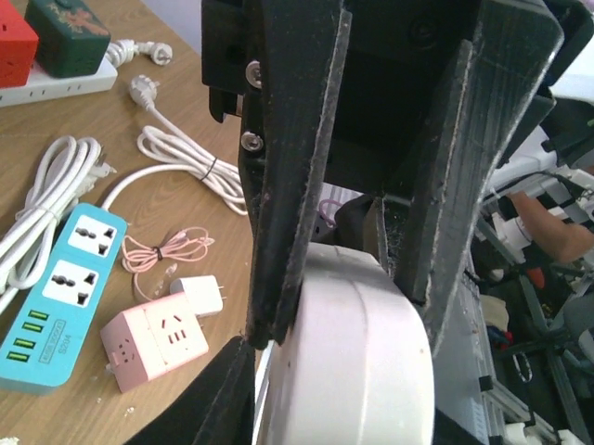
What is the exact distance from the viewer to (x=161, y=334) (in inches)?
11.77

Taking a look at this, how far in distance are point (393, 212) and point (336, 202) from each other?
59.8cm

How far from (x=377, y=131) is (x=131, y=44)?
508mm

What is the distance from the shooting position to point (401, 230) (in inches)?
3.84

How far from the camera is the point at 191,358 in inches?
12.11

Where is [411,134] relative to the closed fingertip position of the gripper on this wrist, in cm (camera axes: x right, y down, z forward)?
(3.2, -6.0, 0.6)

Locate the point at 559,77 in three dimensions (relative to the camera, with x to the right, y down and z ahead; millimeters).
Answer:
(73, -41, 100)

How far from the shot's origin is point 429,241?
0.200 feet

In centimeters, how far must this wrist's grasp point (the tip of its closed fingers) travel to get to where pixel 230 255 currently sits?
38.3

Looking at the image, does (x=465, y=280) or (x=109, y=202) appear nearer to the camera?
(x=109, y=202)

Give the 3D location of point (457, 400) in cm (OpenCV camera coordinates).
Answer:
(29.3, 31.7, 65.4)

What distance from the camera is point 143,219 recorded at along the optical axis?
408 mm

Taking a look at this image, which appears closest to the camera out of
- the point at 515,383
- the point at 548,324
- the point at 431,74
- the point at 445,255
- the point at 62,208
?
the point at 445,255

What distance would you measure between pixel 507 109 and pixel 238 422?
3.40 inches

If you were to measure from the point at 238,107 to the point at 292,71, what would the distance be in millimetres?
68

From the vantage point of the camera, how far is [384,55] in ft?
0.298

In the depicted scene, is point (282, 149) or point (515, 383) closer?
point (282, 149)

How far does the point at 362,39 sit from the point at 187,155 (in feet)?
1.331

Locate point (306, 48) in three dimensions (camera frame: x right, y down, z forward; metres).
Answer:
(0.002, -0.032, 0.065)

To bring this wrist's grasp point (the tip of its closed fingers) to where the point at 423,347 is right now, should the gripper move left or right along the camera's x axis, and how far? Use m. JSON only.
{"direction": "right", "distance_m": 0.018}

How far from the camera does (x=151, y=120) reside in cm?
48.8

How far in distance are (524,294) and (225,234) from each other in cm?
357.1

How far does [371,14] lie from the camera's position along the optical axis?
85 mm

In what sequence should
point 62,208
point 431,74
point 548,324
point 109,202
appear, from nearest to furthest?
point 431,74 → point 62,208 → point 109,202 → point 548,324

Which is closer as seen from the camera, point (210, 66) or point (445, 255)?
point (445, 255)

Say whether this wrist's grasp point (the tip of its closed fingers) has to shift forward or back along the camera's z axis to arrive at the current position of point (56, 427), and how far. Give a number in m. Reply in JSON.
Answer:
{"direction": "forward", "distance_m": 0.176}

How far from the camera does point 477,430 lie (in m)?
0.652
